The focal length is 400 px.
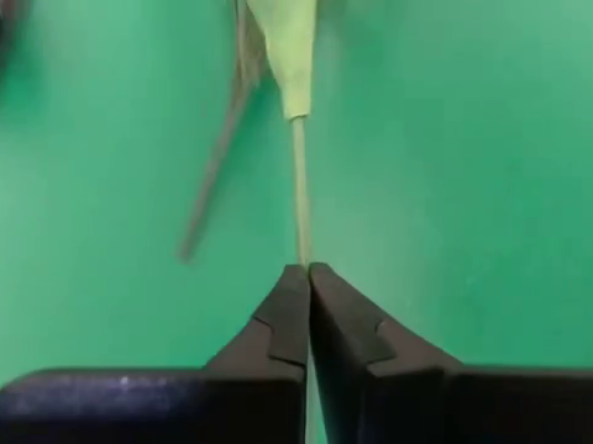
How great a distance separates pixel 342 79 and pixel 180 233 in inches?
4.99

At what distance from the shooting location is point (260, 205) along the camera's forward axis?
0.198 metres

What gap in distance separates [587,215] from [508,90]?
3.16 inches

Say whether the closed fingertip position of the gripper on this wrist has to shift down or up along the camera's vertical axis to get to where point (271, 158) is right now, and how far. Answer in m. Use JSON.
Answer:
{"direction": "up", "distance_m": 0.051}

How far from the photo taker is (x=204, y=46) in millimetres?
229

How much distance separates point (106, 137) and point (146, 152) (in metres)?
0.024

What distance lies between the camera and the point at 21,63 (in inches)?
8.51

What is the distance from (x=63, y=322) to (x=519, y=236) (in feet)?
0.719

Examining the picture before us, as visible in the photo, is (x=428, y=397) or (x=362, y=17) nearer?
(x=428, y=397)

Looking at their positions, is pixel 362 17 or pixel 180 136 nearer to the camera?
pixel 180 136

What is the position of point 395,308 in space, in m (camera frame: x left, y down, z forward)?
(-0.045, 0.040, 0.186)

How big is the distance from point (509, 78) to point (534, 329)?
14.3 cm

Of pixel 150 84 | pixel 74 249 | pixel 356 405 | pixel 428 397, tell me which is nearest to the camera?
pixel 428 397

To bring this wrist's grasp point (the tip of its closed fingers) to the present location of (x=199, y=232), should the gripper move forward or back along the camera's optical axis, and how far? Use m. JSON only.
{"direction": "forward", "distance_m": 0.081}

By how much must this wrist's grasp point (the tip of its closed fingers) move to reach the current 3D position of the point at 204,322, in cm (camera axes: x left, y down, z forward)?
(4.3, 2.7, 6.6)

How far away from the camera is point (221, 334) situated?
175mm

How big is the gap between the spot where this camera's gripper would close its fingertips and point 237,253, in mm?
84

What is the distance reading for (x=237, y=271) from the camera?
185 mm

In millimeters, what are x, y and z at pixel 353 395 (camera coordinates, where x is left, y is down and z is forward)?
(-9, 29, 68)

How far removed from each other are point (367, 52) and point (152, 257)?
0.170 meters

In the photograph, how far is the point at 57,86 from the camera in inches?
8.35

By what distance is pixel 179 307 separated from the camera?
6.97 inches

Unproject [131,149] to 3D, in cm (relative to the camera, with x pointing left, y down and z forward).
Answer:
(8.7, -3.8, 20.3)

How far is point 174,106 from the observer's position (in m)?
0.214

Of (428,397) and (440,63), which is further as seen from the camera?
(440,63)

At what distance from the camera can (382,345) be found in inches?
2.55

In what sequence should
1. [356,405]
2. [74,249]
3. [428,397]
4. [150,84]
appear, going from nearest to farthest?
[428,397]
[356,405]
[74,249]
[150,84]
